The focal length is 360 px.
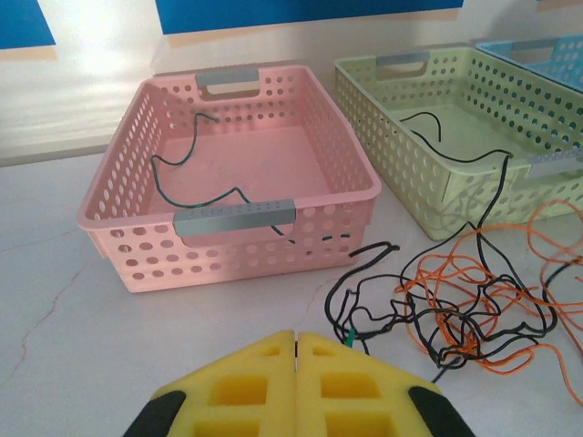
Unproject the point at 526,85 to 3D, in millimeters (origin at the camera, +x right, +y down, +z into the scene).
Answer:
(279, -159, 423)

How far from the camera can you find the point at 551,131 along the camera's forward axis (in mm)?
397

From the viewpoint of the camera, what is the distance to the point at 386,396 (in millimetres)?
62

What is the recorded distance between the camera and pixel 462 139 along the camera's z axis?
459mm

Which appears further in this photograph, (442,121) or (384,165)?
(442,121)

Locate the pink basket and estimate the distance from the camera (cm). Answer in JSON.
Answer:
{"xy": [136, 259], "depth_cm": 25.7}

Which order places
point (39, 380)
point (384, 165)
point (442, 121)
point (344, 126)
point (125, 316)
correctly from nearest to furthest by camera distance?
point (39, 380) → point (125, 316) → point (344, 126) → point (384, 165) → point (442, 121)

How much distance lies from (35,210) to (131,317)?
0.20m

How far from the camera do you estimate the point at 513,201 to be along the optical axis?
1.001ft

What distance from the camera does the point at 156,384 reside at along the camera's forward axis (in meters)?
0.23

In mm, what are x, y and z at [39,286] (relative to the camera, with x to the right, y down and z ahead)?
(-213, 58, 299)

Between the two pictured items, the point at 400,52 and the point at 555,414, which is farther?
the point at 400,52

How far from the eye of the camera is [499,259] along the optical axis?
1.000ft

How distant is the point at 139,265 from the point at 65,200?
0.20m

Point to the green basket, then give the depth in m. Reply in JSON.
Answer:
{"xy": [401, 174], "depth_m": 0.349}

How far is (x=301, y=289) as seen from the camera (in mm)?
288

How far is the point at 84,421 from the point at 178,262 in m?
0.11

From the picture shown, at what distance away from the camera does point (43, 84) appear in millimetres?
440

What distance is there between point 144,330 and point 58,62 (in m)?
0.36
